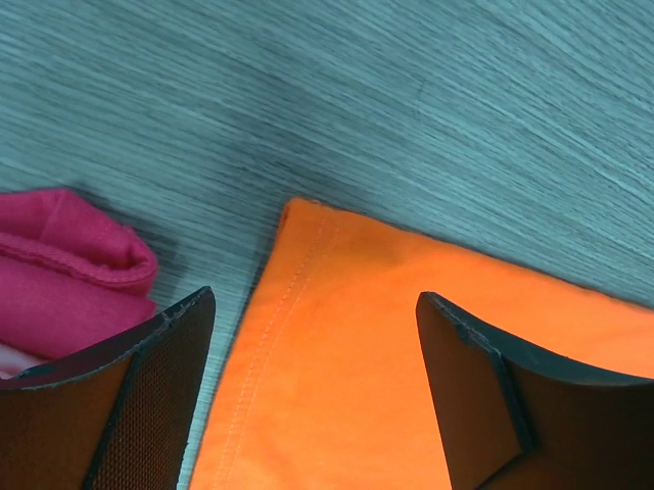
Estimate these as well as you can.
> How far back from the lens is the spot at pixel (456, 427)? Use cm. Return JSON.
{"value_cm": 10.6}
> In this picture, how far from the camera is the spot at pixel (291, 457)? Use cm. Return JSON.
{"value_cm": 20.6}
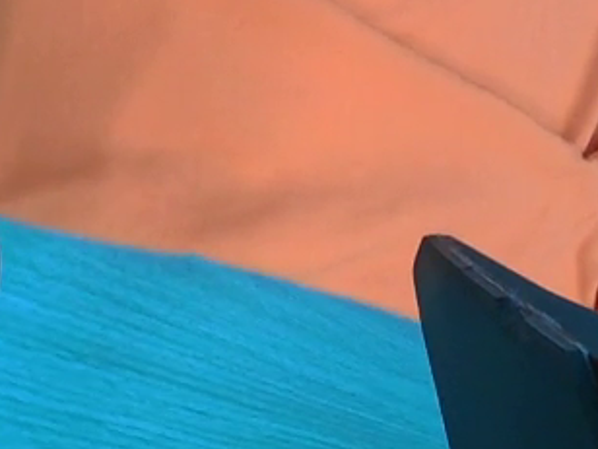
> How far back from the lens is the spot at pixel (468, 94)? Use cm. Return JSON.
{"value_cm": 35.8}
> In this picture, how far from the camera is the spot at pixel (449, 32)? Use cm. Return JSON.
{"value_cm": 33.9}
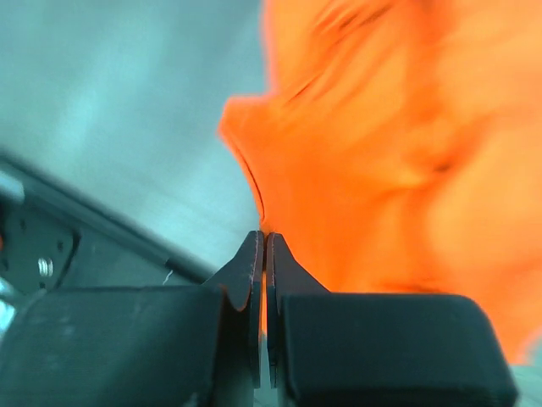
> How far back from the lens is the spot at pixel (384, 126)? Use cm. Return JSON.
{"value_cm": 23.5}
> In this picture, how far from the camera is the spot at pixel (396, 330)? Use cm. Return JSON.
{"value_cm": 3.2}
